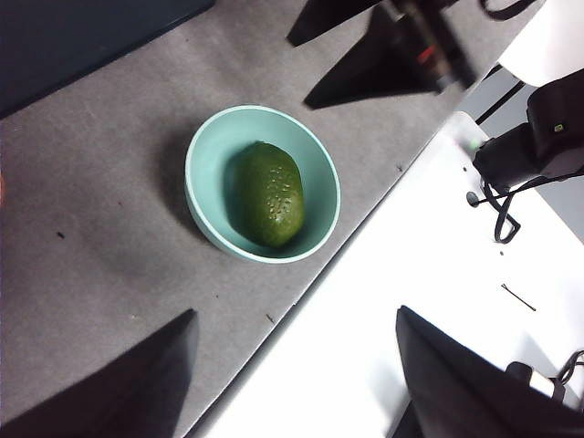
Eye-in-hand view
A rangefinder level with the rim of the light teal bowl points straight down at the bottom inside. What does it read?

2.2 in

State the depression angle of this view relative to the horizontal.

58°

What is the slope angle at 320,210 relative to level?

66°

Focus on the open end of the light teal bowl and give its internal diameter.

4.6 in

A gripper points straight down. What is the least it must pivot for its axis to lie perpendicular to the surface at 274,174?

12°

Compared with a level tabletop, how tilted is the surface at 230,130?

74°

